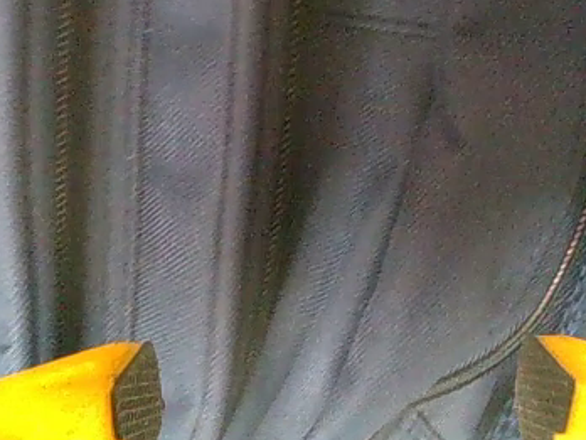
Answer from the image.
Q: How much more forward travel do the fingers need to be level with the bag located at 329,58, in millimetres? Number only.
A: 42
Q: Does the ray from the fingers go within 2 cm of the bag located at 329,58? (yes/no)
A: No
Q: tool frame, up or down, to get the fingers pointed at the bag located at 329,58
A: up
